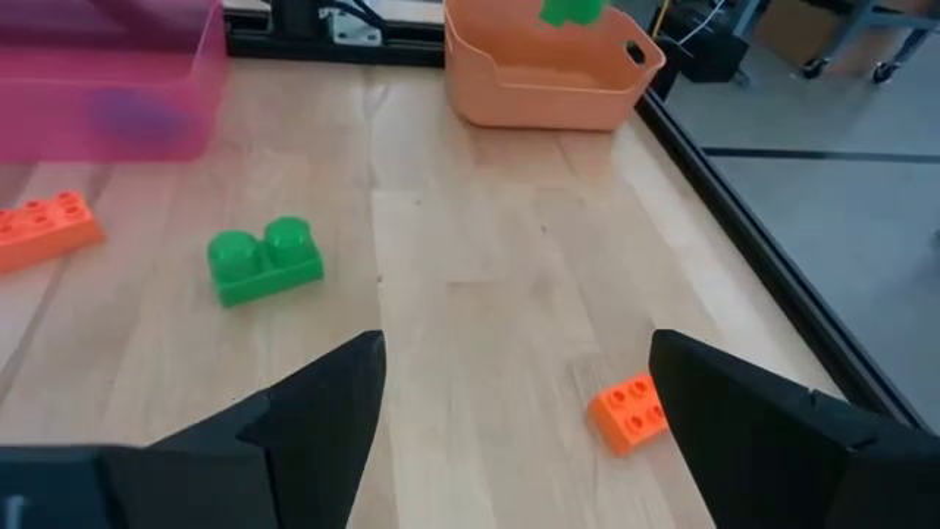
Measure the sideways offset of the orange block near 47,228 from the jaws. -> 10.3 inches to the left
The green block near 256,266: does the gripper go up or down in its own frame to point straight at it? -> down
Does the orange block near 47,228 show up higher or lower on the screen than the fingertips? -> higher
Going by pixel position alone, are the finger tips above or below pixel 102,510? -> above
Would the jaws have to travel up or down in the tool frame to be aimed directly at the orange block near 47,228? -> down
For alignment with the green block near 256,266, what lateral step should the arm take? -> 5.4 inches to the left
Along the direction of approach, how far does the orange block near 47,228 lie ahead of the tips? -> around 6.8 inches
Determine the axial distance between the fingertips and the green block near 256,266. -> around 6.4 inches
